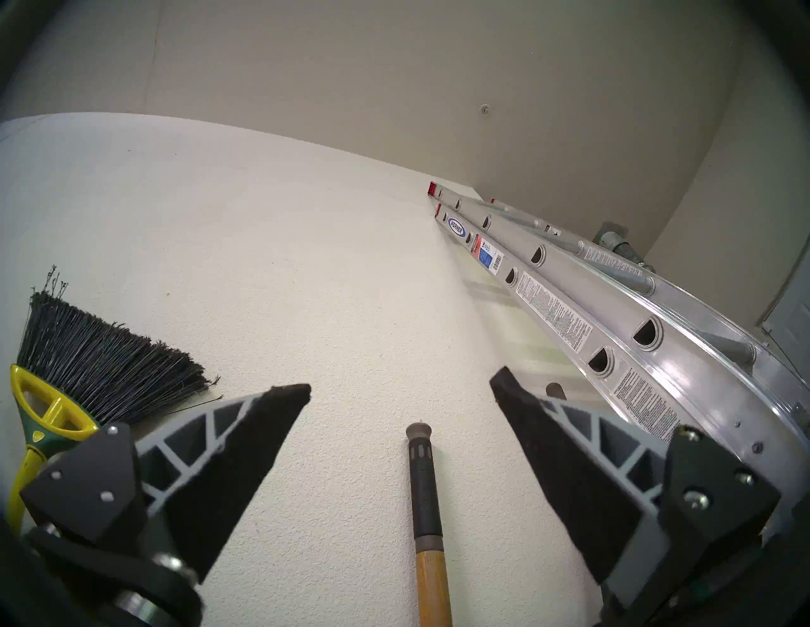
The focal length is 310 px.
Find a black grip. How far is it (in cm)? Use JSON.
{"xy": [420, 453], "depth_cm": 43.4}
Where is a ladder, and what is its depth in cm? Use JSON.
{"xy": [665, 358], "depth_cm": 33.6}
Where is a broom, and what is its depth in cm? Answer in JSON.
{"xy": [99, 351], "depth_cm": 40.8}
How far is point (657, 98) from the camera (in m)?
1.674
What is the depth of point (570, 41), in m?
1.496
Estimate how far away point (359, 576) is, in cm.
32.1
